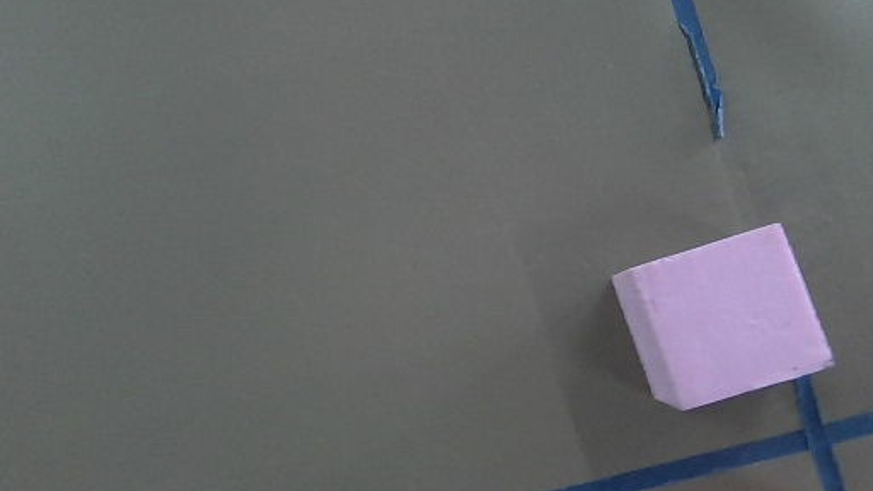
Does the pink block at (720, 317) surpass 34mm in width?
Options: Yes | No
Yes
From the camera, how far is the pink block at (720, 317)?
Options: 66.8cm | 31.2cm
31.2cm
